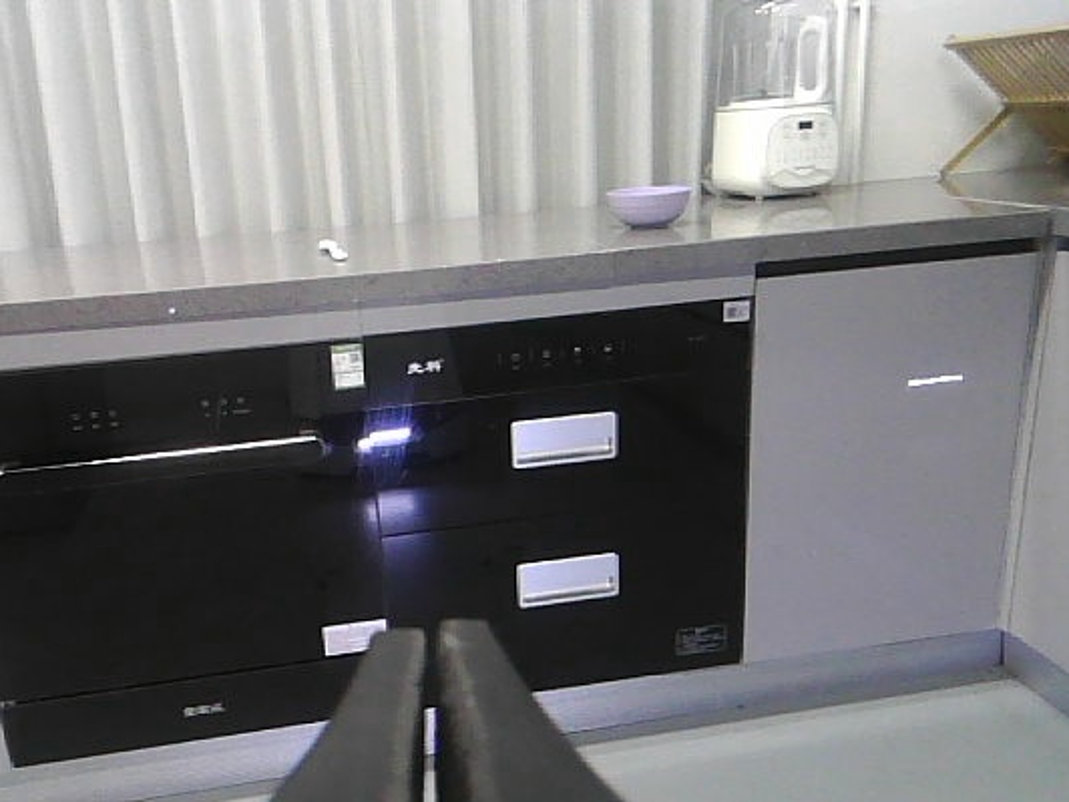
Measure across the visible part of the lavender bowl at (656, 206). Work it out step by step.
Physical size ≈ 12.0 cm
Edges: (607, 206), (686, 206)
Size in pixels = 686 - 607 = 79 px
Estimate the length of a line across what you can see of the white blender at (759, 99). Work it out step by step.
Physical size ≈ 22.0 cm
Edges: (716, 99), (832, 99)
Size in pixels = 832 - 716 = 116 px
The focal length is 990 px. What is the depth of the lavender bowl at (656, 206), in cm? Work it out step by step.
Depth = focal length * physical size / size in pixels = 990 * 12.0 / 79 = 150.4 cm
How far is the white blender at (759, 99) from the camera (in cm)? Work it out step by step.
Depth = focal length * physical size / size in pixels = 990 * 22.0 / 116 = 187.8 cm
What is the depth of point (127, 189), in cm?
188.5
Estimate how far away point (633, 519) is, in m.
1.55
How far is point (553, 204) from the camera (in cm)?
201.8
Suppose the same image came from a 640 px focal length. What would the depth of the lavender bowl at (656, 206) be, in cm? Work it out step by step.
Depth = focal length * physical size / size in pixels = 640 * 12.0 / 79 = 97.2 cm
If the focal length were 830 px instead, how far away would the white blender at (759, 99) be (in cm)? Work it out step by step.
Depth = focal length * physical size / size in pixels = 830 * 22.0 / 116 = 157.4 cm
